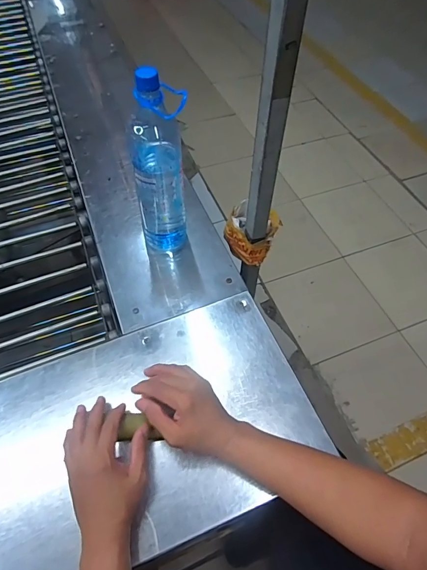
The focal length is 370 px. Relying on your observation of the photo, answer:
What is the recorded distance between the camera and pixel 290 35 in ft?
1.326

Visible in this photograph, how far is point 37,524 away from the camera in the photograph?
1.513 feet

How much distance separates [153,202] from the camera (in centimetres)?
62.4

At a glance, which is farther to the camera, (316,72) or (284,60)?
(316,72)

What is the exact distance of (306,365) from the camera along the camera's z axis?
134.1 cm

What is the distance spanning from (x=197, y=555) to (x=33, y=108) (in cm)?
150.4

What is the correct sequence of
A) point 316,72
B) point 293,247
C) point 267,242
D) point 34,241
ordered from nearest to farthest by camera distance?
1. point 267,242
2. point 34,241
3. point 293,247
4. point 316,72

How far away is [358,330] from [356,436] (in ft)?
1.307

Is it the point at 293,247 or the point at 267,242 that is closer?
the point at 267,242

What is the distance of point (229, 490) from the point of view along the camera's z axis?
47.9cm

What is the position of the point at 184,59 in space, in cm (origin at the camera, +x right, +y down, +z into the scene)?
(-19.7, -154.6, 252.8)

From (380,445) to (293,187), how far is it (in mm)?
1195

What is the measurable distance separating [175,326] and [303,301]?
993 mm

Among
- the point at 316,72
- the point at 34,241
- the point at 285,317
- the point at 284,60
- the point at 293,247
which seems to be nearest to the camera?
the point at 284,60

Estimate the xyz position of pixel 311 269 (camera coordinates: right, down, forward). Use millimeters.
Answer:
(422, -68, 1588)

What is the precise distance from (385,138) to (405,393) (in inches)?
58.76

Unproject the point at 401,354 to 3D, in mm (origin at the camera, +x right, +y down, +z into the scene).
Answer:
(705, 260, 1387)

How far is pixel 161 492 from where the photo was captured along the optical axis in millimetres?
488

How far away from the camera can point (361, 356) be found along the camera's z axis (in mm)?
1382

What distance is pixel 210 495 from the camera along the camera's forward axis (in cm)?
47.7

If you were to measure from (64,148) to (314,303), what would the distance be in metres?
1.062

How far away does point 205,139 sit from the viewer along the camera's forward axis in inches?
103.28

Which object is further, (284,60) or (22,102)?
(22,102)
